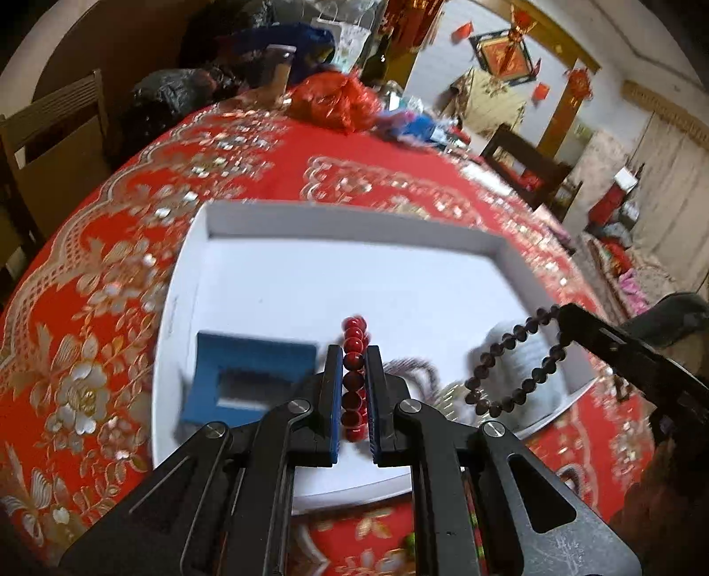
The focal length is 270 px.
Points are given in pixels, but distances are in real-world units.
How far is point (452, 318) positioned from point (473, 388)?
0.077 meters

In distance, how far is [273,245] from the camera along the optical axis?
0.737 ft

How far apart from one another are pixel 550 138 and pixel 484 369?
12.141 feet

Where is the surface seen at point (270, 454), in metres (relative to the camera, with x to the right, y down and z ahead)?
(-0.020, 0.042, 0.058)

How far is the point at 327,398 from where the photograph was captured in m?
0.085

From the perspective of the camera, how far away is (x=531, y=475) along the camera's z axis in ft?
0.151

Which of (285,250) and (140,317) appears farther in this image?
(285,250)

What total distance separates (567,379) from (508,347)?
0.449 feet

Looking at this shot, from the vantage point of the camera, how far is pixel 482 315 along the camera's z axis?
9.33 inches

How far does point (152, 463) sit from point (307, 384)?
4.14 inches

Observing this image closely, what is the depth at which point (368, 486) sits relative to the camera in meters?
0.116

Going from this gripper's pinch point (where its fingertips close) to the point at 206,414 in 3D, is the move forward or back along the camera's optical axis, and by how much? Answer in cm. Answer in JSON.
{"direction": "back", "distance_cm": 2.9}

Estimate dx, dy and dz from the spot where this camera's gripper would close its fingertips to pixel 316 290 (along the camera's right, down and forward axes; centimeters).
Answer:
(-2.5, -3.5, 7.3)

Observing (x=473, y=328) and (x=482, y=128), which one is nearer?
(x=473, y=328)

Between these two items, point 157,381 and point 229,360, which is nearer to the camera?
point 157,381

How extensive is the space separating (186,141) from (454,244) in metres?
0.439

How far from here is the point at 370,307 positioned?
20.7 centimetres

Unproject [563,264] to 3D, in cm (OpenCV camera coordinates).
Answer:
(41.6, -5.2, 41.3)

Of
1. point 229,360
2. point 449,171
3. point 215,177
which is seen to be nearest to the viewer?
point 229,360

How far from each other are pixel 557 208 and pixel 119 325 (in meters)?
3.711

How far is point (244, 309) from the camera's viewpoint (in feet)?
0.579

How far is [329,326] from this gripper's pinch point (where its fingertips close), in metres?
0.059

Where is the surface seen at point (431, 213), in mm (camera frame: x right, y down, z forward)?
(111, -106, 353)

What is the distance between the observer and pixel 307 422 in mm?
77

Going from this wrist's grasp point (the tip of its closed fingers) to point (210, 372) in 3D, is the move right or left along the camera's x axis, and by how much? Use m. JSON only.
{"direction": "left", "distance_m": 0.069}

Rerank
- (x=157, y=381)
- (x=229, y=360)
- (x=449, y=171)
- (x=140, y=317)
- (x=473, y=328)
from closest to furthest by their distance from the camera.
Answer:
(x=157, y=381), (x=229, y=360), (x=140, y=317), (x=473, y=328), (x=449, y=171)

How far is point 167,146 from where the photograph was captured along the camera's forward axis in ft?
1.049
